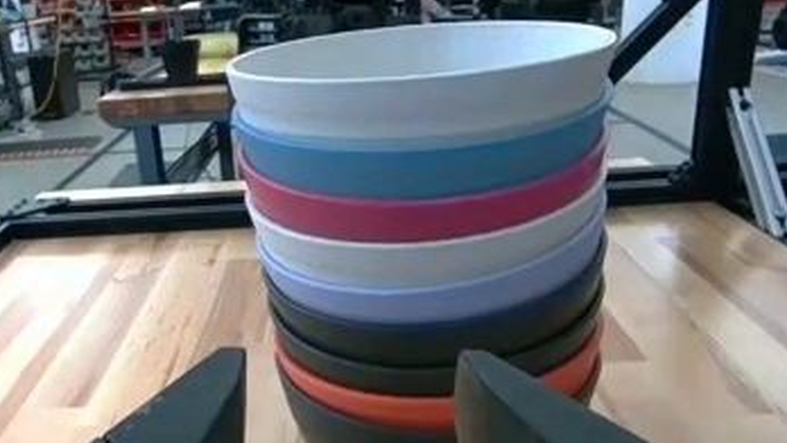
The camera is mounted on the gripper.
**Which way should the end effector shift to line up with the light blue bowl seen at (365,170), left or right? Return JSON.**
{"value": "right"}

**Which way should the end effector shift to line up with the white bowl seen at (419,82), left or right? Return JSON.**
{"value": "right"}

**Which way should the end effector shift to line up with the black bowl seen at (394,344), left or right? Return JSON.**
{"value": "right"}

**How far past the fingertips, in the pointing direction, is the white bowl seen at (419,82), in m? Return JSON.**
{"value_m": 0.139}

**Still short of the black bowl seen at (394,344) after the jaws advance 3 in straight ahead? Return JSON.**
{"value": true}

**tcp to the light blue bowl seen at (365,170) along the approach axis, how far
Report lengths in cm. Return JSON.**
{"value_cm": 14.6}

